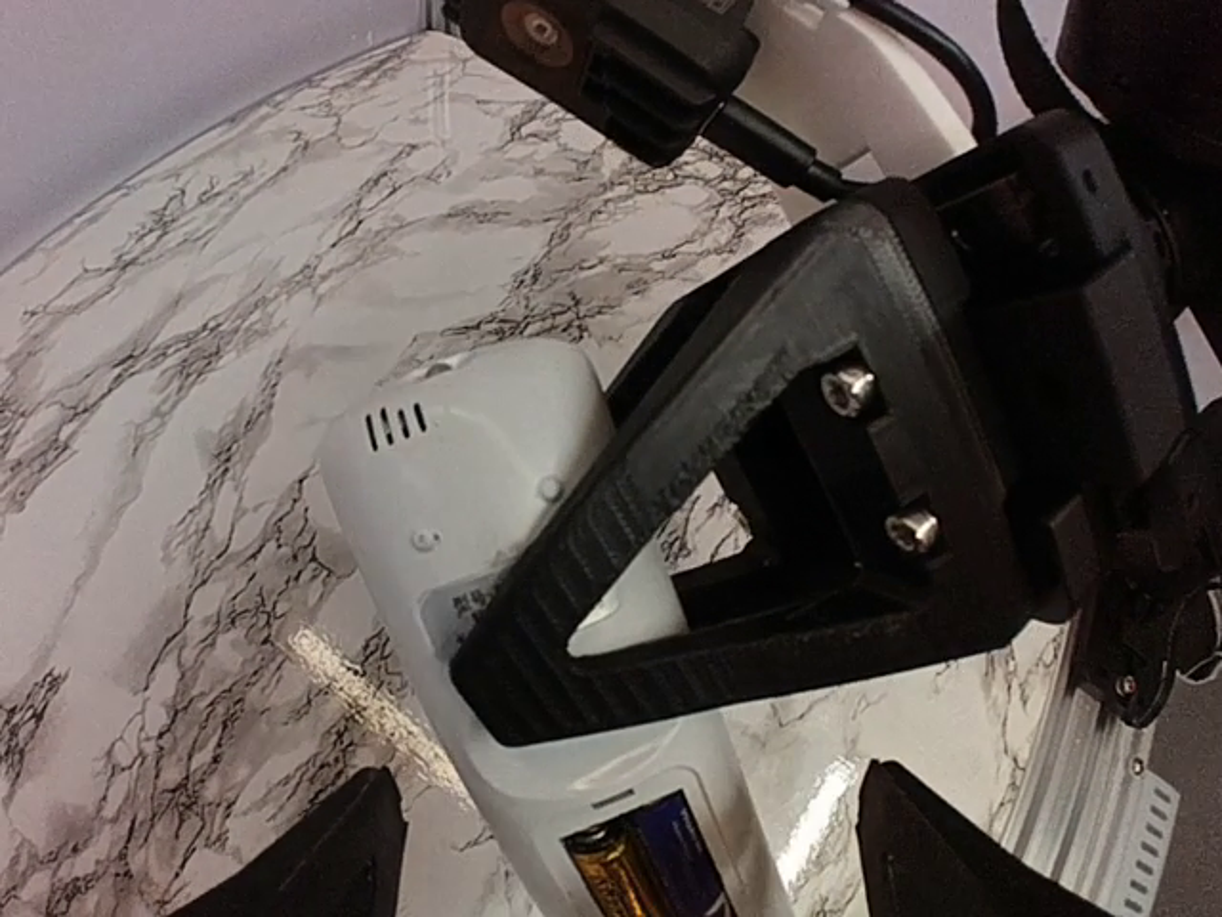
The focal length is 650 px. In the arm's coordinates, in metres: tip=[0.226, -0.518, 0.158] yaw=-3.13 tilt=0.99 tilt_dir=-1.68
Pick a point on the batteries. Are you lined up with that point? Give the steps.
Batteries: pixel (640, 870)
Where the gripper would land if it went straight down: (629, 807)
Offset right in the image: about 0.003 m
Offset up in the image: about -0.011 m
Image right, in the arm's axes = (cos(yaw), sin(yaw)) = (cos(-3.13), sin(-3.13)) = (-1.000, -0.012)
Image up, in the arm's axes = (-sin(yaw), cos(yaw)) = (0.012, -1.000)
Move = offset right * image right + offset up * image up = 0.003 * (-1.000, -0.012) + (-0.011) * (0.012, -1.000) = (-0.003, 0.011) m
New position = tip + move = (0.226, -0.518) + (-0.003, 0.011) = (0.223, -0.507) m
Length of the move = sqrt((-0.003)^2 + 0.011^2) = 0.011 m
Lined up (within 0.02 m)? 0.011 < 0.02, so yes
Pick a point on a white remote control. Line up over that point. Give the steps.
White remote control: pixel (468, 516)
Where the gripper would land if it went straight down: (629, 807)
Offset right in the image: about -0.026 m
Offset up in the image: about 0.035 m
Image right, in the arm's axes = (cos(yaw), sin(yaw)) = (cos(-3.13), sin(-3.13)) = (-1.000, -0.012)
Image up, in the arm's axes = (-sin(yaw), cos(yaw)) = (0.012, -1.000)
Move = offset right * image right + offset up * image up = -0.026 * (-1.000, -0.012) + 0.035 * (0.012, -1.000) = (0.026, -0.035) m
New position = tip + move = (0.226, -0.518) + (0.026, -0.035) = (0.252, -0.553) m
Length of the move = sqrt(0.026^2 + (-0.035)^2) = 0.044 m
Lined up already (within 0.02 m)? 0.044 >= 0.02, so no
